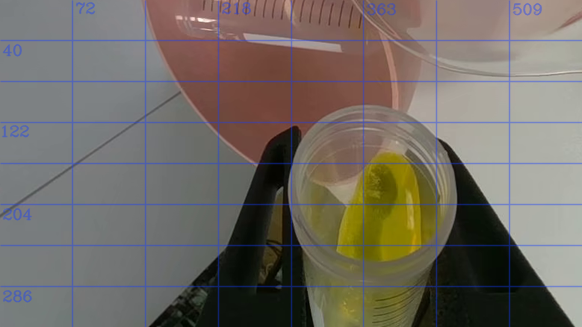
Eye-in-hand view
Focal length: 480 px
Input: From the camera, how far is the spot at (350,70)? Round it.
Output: 11 inches or so.
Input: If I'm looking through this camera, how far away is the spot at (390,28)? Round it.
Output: Close to 5 inches.
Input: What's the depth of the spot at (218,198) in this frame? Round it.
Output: I'd estimate 26 inches.
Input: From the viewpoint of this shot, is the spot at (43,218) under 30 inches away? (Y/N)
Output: Y
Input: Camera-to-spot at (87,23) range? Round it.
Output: 13 inches, roughly.
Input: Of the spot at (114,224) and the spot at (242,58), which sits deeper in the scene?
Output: The more distant is the spot at (114,224).
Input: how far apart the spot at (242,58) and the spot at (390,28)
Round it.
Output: Straight line: 7 inches.
